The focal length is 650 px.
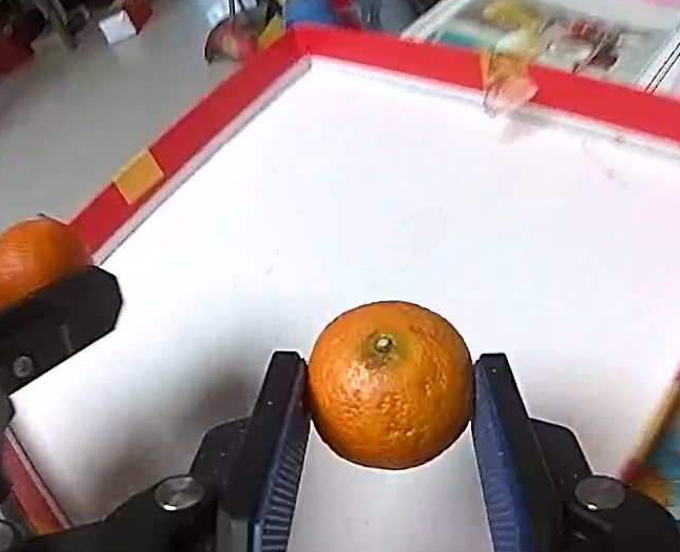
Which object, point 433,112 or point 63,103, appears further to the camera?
point 63,103

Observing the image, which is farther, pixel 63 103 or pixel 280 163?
pixel 63 103

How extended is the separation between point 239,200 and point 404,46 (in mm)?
108

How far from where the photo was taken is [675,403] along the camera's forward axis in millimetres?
172

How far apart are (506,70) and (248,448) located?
8.34 inches

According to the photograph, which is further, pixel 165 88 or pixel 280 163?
pixel 165 88

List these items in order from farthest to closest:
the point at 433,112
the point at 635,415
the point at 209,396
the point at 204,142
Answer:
the point at 204,142 → the point at 433,112 → the point at 209,396 → the point at 635,415

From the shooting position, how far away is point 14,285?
15.1cm

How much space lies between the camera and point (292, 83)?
0.351m

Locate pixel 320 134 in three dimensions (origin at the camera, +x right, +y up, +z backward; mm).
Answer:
(-10, 69, -310)

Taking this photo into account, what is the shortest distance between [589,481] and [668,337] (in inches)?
4.87

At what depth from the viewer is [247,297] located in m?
0.256

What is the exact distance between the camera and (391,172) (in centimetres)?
27.6

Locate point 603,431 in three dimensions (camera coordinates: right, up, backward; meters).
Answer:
(0.075, -0.047, -0.172)

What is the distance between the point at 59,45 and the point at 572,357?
12.975 ft

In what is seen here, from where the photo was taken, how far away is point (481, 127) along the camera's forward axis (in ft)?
0.902

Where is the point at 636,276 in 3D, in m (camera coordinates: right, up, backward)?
(0.099, -0.002, -0.201)

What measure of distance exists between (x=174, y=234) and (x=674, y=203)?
0.719 ft

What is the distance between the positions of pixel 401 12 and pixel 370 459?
1.618 meters

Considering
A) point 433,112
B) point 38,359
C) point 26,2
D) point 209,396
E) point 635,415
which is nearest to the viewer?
point 38,359

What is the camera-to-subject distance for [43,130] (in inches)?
102.57

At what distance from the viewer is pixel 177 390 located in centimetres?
23.7

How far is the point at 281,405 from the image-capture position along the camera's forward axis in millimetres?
104
